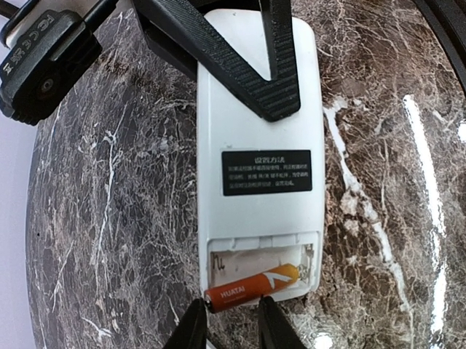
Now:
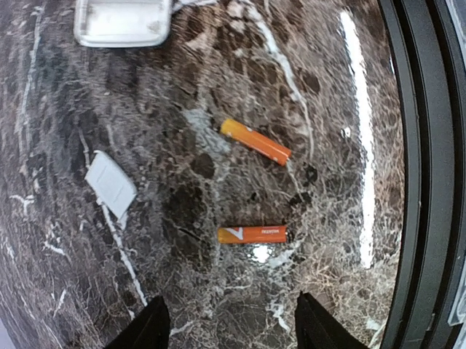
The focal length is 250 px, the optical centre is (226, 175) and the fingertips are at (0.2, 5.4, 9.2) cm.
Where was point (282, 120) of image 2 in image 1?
[388, 329]
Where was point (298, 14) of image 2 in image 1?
[416, 212]
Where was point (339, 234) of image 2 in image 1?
out of view
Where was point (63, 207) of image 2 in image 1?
out of view
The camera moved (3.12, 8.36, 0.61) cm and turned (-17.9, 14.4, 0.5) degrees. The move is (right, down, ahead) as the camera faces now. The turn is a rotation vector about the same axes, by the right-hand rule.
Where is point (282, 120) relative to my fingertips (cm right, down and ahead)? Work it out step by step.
Same point in image 1: (388, 329)
Lens distortion: too large to triangulate
Estimated depth ≈ 14.5 cm
Right of the camera ≈ 3.4 cm
Down from the camera ≈ -3.3 cm
Offset = (right, down, depth) - fingertips = (3.4, -3.3, 14.5) - (0.2, 5.4, 9.2) = (3.2, -8.7, 5.3) cm
Would closing now pinch that exact spot? no
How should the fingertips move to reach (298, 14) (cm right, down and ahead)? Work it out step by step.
Same point in image 1: (416, 212)
Lens distortion: too large to triangulate
Estimated depth ≈ 13.3 cm
Right of the camera ≈ 4.6 cm
Down from the camera ≈ -10.4 cm
Offset = (right, down, depth) - fingertips = (4.6, -10.4, 13.3) - (0.2, 5.4, 9.2) = (4.4, -15.8, 4.1) cm
Would closing now pinch that exact spot? no
